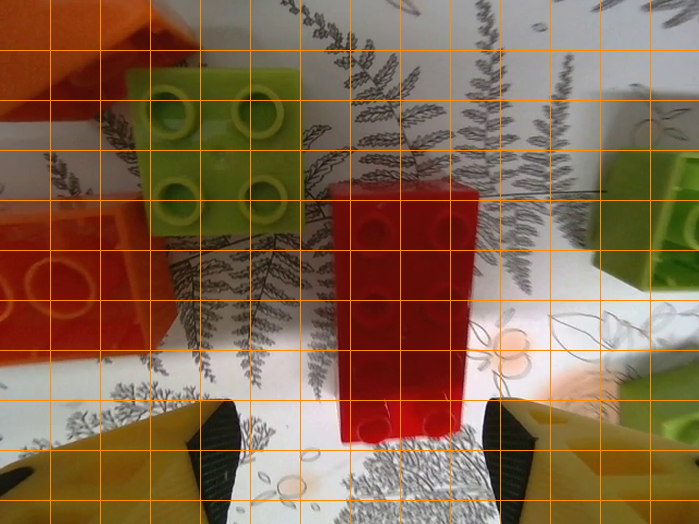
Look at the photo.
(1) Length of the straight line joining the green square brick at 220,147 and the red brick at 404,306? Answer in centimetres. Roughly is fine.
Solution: 5 cm
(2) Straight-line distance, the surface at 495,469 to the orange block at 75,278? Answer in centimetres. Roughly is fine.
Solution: 10 cm
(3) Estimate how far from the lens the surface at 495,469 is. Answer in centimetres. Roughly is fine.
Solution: 9 cm
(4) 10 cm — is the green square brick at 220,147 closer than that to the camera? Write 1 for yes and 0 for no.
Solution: 1
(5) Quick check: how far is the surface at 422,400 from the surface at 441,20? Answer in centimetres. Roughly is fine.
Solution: 9 cm
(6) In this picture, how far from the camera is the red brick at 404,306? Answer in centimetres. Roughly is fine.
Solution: 10 cm
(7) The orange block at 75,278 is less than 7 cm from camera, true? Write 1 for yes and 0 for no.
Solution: 0
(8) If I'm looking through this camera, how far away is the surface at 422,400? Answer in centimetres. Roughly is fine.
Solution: 11 cm
